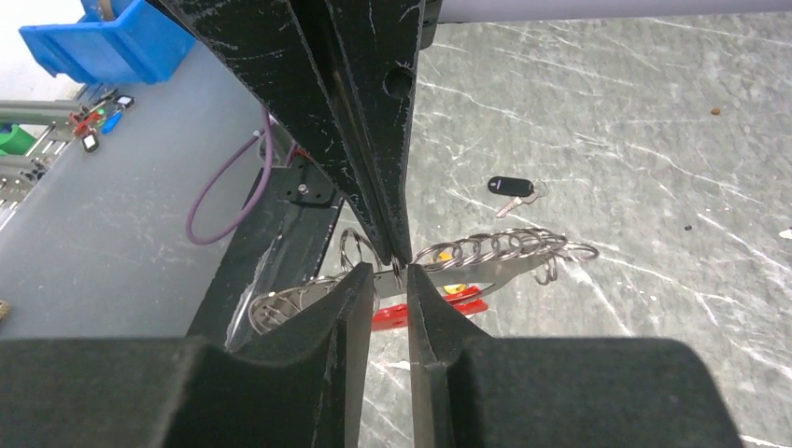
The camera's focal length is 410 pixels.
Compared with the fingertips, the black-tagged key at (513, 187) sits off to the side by 0.12 metres right.
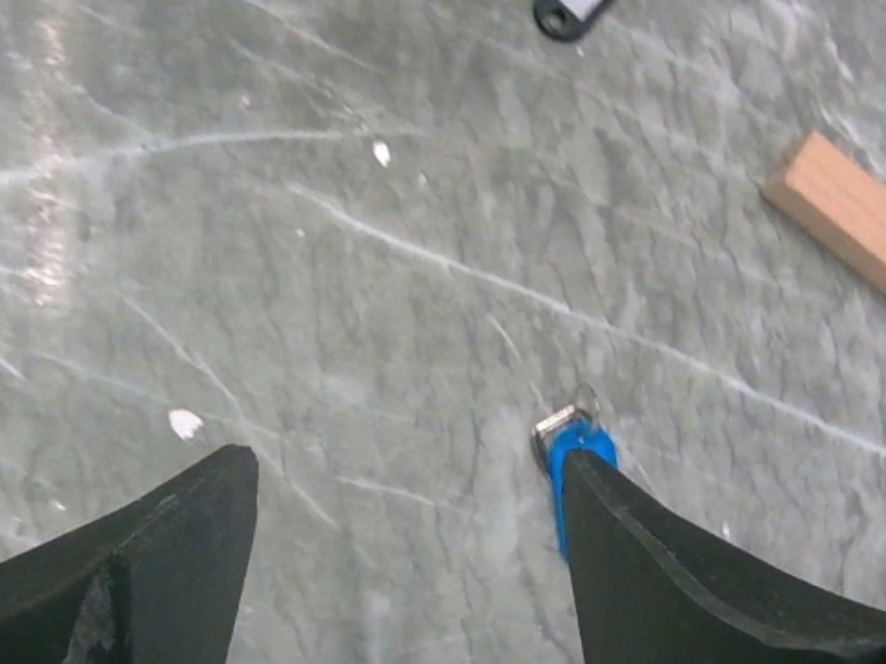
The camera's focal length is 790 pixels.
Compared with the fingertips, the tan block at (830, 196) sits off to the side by 0.14 metres right.
